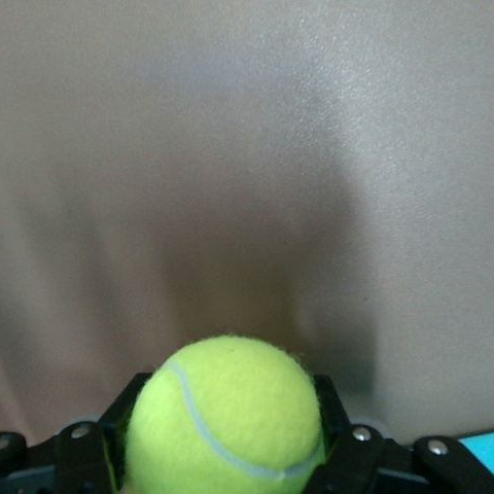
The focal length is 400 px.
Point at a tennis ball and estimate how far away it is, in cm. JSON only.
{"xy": [225, 421], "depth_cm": 11.0}
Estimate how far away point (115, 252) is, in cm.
15.1
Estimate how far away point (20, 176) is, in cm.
14.6
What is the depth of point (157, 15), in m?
0.132
